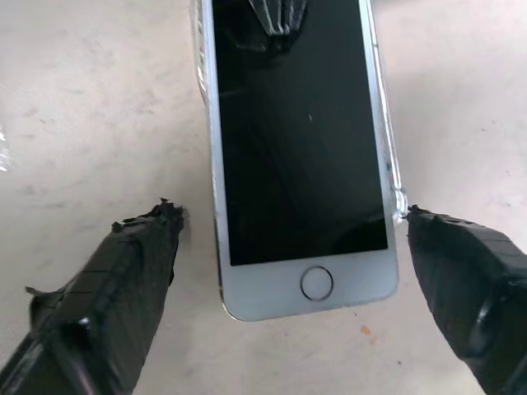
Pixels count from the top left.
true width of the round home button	10 mm
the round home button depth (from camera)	97 mm
